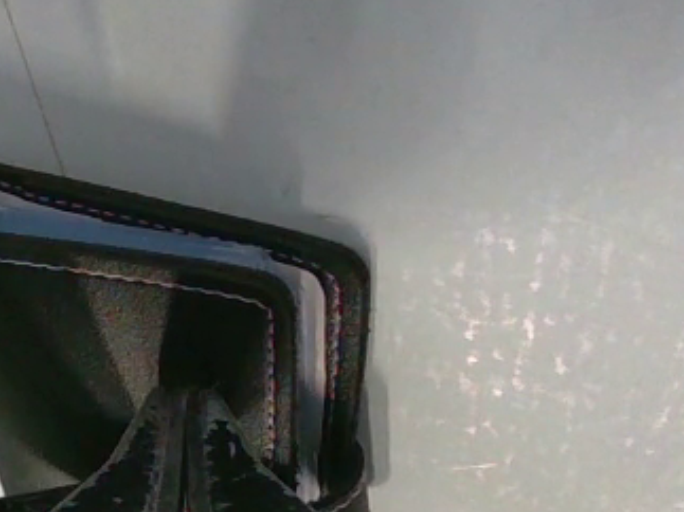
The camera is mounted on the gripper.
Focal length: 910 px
Of the pair the spot at pixel (661, 96) and the spot at pixel (572, 403), the one farther out is the spot at pixel (572, 403).
The distance between the lens and the spot at pixel (34, 299) is 14.1 cm.
The Euclidean distance from the spot at pixel (661, 96) to the spot at pixel (176, 293) measures 6.8 cm.
The spot at pixel (128, 214) is at a depth of 13.8 cm.
